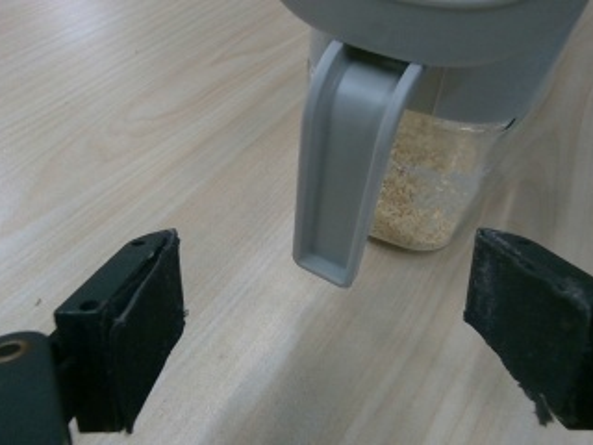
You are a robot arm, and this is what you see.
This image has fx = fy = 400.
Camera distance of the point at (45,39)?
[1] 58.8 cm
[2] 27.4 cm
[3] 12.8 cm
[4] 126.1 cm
2
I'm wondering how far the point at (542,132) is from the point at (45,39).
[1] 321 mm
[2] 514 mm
1
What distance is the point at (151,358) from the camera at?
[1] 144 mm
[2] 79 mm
2
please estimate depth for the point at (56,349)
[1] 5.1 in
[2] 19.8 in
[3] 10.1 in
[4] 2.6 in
4
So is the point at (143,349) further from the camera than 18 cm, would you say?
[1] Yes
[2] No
2
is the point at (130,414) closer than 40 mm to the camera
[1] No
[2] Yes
1
